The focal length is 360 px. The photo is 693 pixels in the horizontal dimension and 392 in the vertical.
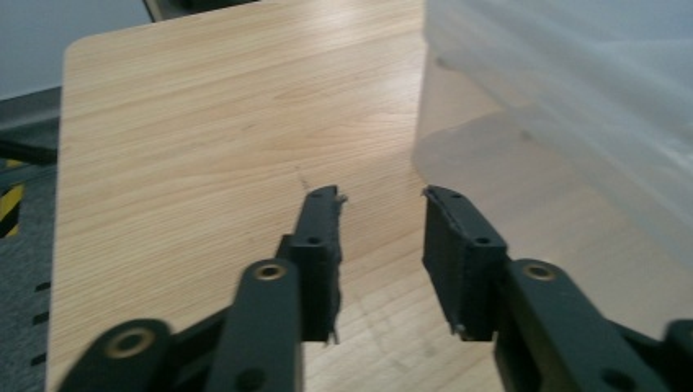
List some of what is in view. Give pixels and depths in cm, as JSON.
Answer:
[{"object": "box wall", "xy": [564, 105], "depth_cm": 12.1}]

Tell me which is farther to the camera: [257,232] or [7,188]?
[7,188]

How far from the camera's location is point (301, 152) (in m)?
0.25

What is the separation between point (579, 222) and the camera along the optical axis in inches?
5.57

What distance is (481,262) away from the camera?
0.08 meters

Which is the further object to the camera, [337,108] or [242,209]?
[337,108]

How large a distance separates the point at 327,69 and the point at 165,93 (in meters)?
0.14

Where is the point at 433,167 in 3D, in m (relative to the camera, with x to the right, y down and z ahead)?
(0.054, -0.018, 0.223)

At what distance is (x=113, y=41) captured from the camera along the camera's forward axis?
0.35 metres

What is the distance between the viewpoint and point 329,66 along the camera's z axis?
1.052ft

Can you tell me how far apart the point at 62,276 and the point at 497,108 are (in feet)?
0.79

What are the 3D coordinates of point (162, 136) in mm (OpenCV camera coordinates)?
(-138, -44, 264)

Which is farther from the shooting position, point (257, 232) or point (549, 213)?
point (257, 232)

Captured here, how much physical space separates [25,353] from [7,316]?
0.368 feet

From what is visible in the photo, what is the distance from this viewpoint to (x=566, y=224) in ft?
0.48

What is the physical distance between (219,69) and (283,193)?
0.16 meters

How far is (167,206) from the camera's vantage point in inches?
8.82

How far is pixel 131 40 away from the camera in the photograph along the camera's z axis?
351mm
